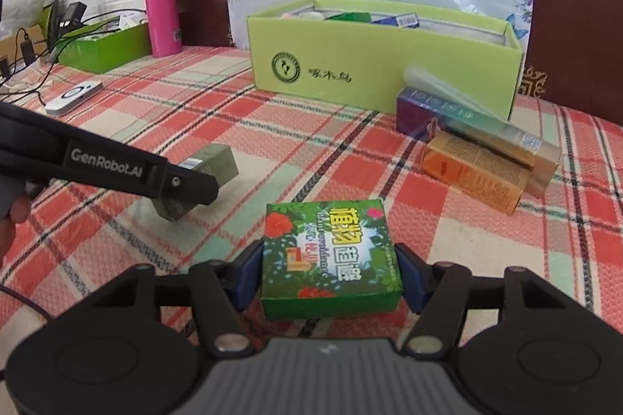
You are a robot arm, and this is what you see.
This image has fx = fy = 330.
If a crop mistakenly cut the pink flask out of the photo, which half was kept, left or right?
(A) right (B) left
(A)
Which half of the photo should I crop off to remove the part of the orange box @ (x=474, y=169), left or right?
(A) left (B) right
(B)
